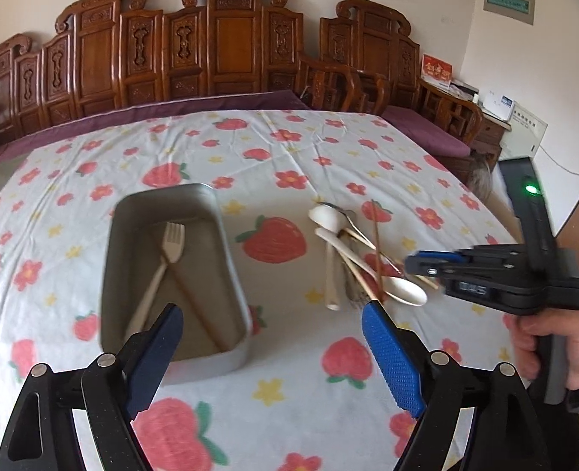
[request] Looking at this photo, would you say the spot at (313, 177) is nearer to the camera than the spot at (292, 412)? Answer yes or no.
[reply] no
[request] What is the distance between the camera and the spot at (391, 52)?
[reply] 121.9cm
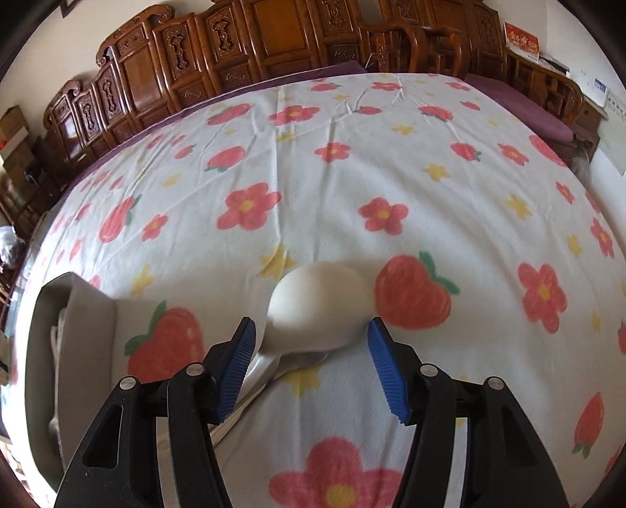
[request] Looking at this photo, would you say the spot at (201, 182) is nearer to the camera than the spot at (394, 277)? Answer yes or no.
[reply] no
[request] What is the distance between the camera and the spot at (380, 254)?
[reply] 15.0cm
